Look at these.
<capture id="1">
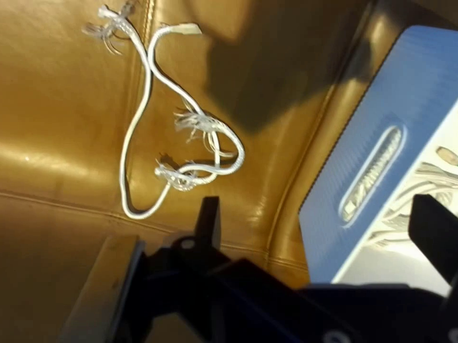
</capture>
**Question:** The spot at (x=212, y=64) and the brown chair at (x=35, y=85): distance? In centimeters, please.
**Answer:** 20.2 cm

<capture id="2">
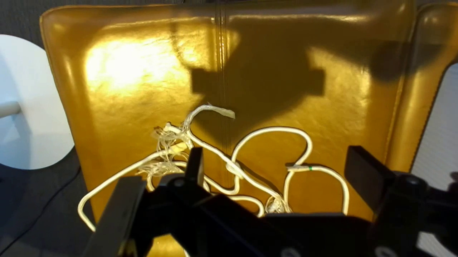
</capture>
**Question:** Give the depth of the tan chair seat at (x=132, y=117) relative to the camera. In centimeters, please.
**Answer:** 36.2 cm

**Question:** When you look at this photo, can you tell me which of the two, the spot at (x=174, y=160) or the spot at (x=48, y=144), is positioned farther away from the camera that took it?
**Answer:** the spot at (x=48, y=144)

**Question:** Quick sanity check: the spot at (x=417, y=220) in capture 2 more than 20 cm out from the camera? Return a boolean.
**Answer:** false

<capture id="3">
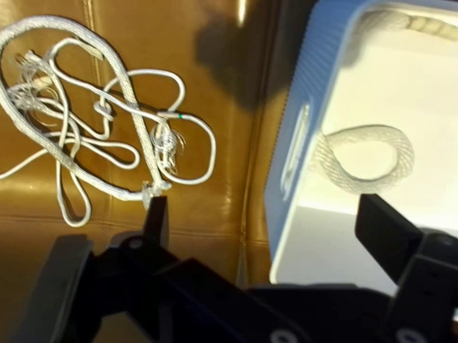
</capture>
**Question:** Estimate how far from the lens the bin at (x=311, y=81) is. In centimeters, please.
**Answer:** 32.7 cm

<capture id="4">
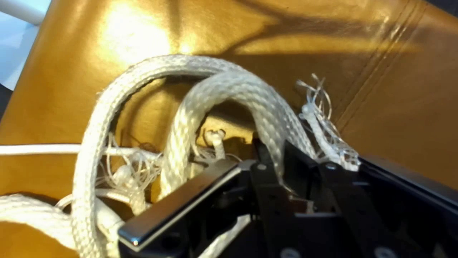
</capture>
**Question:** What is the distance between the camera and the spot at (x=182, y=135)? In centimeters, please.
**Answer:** 16.8 cm

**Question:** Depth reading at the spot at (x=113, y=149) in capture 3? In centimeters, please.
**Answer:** 48.9 cm

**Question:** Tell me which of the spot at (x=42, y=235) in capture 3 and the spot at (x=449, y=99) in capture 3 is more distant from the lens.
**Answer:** the spot at (x=42, y=235) in capture 3

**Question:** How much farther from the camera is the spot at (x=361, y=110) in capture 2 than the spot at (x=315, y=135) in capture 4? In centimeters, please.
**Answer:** 16.5 cm

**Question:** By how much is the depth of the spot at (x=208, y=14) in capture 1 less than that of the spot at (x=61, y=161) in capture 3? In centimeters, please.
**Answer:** 10.8 cm

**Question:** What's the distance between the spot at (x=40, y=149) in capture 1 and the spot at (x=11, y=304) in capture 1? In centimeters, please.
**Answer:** 17.7 cm

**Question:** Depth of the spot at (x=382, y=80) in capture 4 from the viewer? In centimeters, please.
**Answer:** 17.6 cm

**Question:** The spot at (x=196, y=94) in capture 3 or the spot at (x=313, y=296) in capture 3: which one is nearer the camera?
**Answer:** the spot at (x=313, y=296) in capture 3

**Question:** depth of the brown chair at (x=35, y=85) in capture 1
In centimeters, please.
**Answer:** 41.2 cm

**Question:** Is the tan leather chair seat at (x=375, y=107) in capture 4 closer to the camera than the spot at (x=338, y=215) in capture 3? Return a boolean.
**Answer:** true

